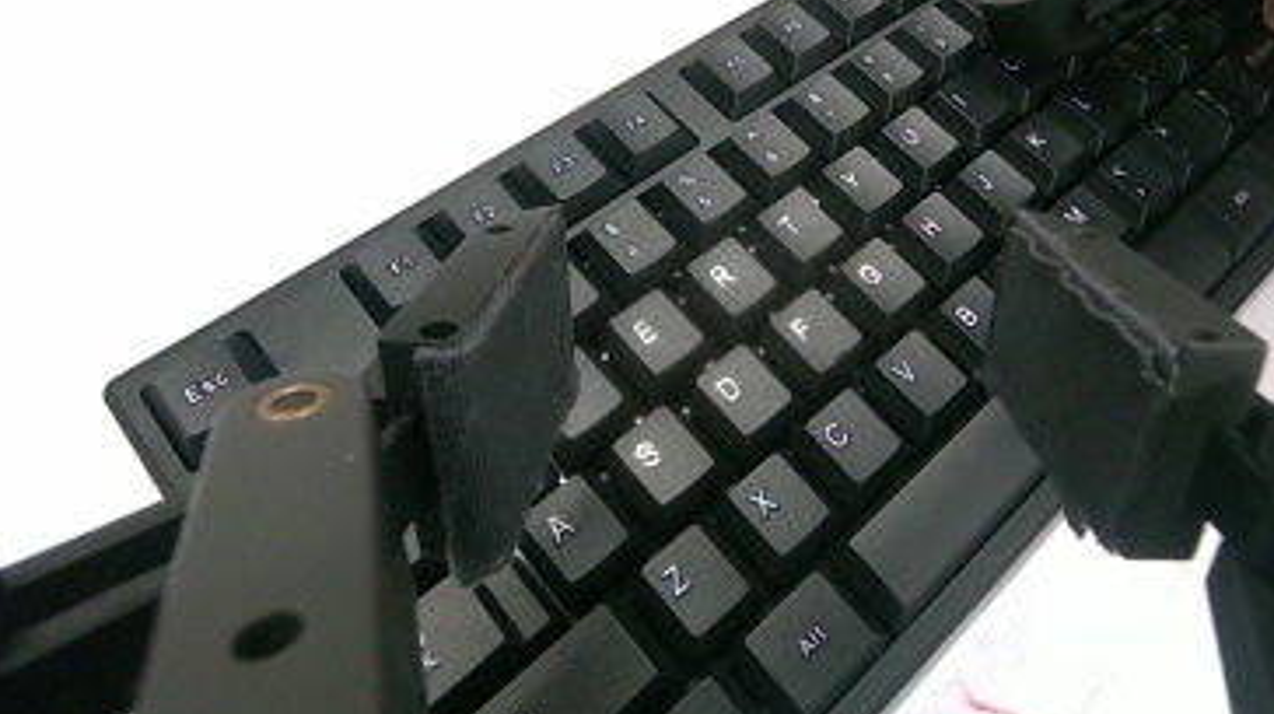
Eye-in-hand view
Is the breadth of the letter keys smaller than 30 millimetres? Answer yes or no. yes
